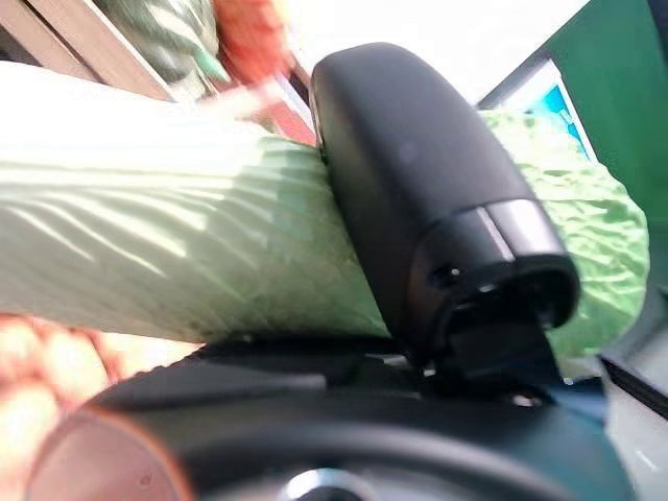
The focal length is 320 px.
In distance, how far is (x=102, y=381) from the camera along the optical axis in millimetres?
421

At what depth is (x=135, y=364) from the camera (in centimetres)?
44.1

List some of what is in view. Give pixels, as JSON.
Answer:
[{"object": "pale green leaves", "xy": [157, 271]}]
